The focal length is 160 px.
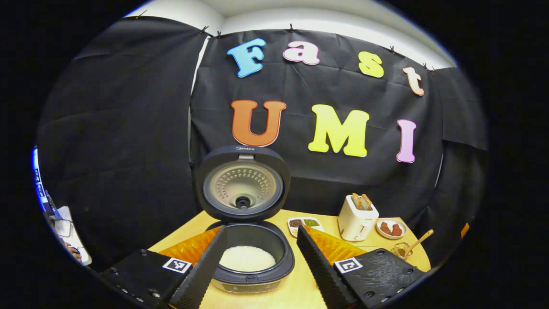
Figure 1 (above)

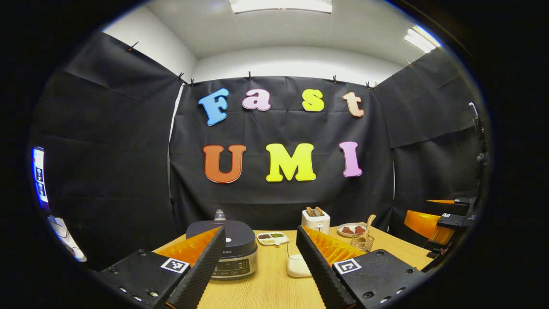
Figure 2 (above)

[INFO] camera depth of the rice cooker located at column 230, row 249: 11.6 in.
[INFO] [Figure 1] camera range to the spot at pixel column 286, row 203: 31.8 in.
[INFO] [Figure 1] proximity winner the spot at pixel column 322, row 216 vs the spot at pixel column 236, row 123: The spot at pixel column 322, row 216.
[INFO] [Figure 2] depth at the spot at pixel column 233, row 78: 45.4 in.
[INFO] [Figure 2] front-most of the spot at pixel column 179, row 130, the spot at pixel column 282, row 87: The spot at pixel column 179, row 130.
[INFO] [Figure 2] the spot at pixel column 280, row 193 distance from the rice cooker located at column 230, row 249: 26.3 in.
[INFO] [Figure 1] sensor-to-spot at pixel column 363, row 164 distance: 28.2 in.
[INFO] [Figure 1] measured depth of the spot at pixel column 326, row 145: 29.8 in.
